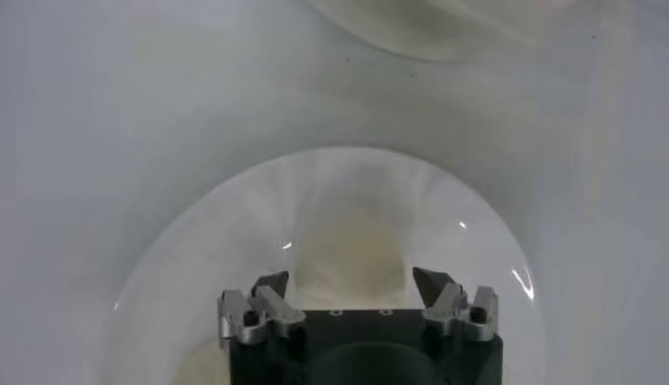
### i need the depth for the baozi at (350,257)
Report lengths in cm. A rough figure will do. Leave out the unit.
25

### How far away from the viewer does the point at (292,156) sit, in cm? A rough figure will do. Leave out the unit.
22

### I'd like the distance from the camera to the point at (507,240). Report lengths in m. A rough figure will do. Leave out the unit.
0.25

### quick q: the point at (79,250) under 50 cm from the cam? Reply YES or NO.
YES

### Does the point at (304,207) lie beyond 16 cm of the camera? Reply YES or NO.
YES

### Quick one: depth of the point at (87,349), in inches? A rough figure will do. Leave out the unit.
9

